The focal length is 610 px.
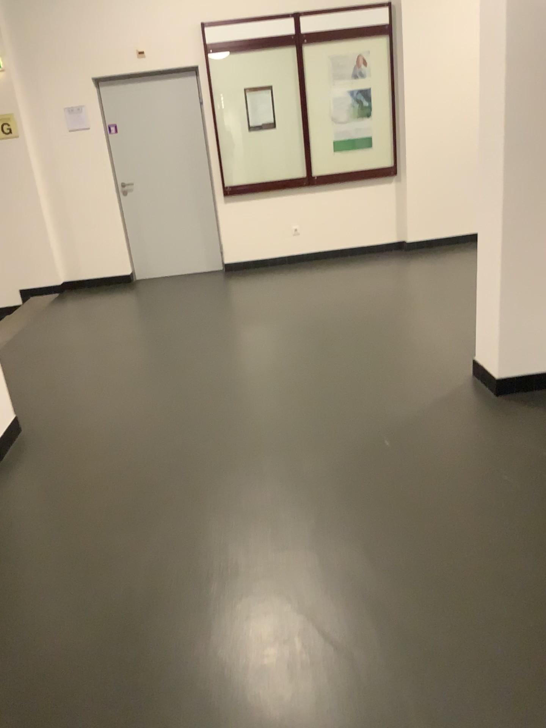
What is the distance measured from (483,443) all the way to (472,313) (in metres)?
1.92

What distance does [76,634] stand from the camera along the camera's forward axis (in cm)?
185

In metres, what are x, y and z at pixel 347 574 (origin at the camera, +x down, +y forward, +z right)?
(0.71, 1.98, 0.25)

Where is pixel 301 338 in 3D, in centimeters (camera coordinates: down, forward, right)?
(-12, 420, 21)

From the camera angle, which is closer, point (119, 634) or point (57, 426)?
point (119, 634)

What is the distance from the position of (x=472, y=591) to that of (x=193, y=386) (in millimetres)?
2133

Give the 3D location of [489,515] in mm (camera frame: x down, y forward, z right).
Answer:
(572, 2184, 783)

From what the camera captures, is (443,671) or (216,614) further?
(216,614)

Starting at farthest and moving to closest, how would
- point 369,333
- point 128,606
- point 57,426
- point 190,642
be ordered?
point 369,333
point 57,426
point 128,606
point 190,642

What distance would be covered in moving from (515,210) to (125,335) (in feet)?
9.90

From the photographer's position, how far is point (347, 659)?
166cm

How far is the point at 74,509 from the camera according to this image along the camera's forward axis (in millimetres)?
2500

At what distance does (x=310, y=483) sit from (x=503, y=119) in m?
1.77

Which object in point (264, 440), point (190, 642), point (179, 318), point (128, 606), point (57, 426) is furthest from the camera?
point (179, 318)

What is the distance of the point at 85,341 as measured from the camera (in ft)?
15.3

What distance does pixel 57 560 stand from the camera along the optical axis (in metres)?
2.20

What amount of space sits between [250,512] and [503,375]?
4.83ft

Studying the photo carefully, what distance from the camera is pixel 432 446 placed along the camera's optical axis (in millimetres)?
2686

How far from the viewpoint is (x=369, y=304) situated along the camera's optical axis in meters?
4.81

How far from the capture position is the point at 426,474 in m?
2.48

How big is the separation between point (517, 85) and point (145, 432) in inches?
92.4

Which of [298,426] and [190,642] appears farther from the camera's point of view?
[298,426]

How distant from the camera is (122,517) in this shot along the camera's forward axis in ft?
7.89
